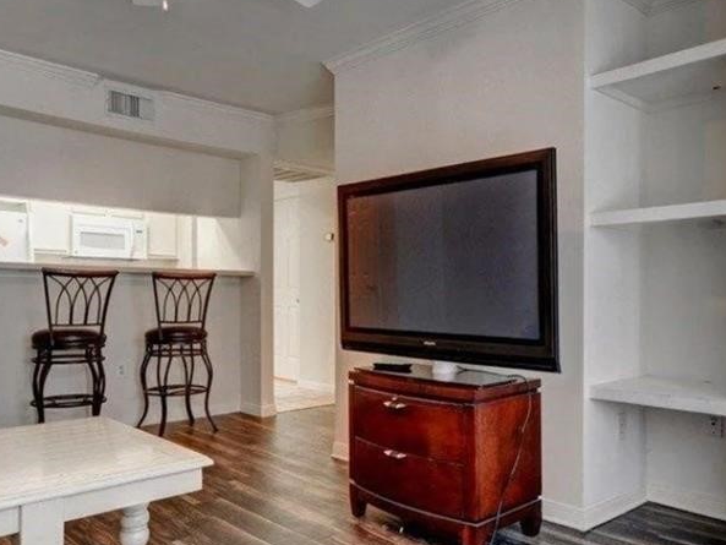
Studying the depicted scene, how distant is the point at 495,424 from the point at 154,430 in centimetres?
323

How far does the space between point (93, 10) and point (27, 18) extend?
1.35 feet

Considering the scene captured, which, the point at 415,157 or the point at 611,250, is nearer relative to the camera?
the point at 611,250

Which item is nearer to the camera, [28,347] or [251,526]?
[251,526]

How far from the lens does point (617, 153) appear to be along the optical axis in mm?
2870

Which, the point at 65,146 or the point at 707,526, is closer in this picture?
the point at 707,526

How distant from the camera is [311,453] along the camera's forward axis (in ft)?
13.3

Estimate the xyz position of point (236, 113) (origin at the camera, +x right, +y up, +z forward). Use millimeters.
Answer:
(-1024, 1311, 5175)

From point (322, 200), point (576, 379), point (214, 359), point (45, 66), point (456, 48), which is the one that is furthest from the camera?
point (322, 200)

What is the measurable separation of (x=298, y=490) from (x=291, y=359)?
4023 mm

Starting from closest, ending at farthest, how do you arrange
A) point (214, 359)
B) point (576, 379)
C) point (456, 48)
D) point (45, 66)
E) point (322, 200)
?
point (576, 379) < point (456, 48) < point (45, 66) < point (214, 359) < point (322, 200)

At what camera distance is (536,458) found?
2.71m

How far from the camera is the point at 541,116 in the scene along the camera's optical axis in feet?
9.31

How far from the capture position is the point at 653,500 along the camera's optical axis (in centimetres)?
302

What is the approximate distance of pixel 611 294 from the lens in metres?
2.83

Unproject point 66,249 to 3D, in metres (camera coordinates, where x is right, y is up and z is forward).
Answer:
(-2.84, 0.23, 6.16)

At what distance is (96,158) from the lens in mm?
4734

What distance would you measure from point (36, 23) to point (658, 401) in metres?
3.69

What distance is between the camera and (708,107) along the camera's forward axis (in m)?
2.85

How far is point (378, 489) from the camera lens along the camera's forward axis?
9.05ft

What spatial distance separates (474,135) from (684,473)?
1.96 metres

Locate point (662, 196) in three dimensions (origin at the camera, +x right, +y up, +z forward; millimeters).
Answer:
(1486, 375, 2981)

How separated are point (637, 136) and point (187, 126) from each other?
11.0 ft
